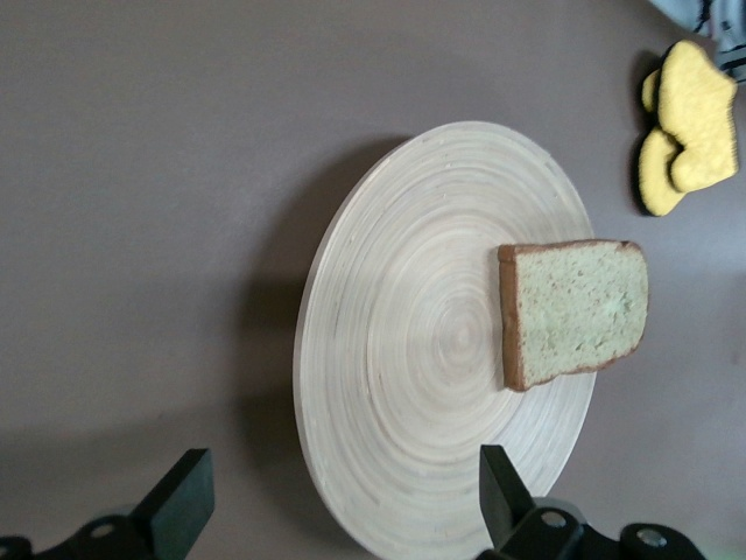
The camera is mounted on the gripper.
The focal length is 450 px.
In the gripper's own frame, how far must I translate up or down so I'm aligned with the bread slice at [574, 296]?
The gripper's vertical error to the bread slice at [574, 296], expressed in its own frame, is 3.5 centimeters up.
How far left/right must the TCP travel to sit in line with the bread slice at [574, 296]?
Roughly 17.0 centimeters to the right for the bread slice at [574, 296].
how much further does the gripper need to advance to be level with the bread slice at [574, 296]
20.6 centimeters from the fingertips.
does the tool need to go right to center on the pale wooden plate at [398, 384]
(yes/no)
yes
